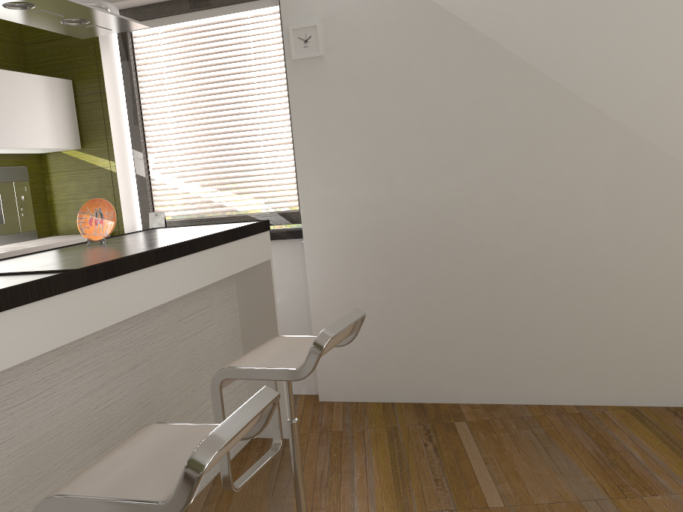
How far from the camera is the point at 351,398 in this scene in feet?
12.7

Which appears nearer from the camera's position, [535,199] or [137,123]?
[535,199]

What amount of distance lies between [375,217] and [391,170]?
273mm

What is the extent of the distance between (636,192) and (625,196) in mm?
51

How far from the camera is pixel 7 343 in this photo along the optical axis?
1629 millimetres

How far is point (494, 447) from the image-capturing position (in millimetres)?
3113

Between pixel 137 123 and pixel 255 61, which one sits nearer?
pixel 137 123

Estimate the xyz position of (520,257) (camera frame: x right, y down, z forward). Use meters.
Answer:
(0.93, 0.01, 3.50)

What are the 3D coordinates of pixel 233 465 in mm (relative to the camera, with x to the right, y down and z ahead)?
(-517, 999, 3160)

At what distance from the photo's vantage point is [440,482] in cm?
282

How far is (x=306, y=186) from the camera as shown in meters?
3.75

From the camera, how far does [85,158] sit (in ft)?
13.9

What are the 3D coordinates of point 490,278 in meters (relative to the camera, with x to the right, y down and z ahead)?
(0.79, 0.12, 3.55)

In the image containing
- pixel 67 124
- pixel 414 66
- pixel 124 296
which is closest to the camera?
pixel 124 296

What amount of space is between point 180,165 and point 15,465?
266 centimetres

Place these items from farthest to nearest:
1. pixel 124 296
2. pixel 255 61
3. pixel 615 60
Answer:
pixel 255 61, pixel 615 60, pixel 124 296

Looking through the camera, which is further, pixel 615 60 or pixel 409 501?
pixel 615 60

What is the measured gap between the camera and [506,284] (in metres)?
3.54

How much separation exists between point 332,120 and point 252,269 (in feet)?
3.16

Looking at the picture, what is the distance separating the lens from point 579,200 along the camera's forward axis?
3.38 m

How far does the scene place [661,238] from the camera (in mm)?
3301

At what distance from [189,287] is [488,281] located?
172cm

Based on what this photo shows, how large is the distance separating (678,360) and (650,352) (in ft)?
0.43
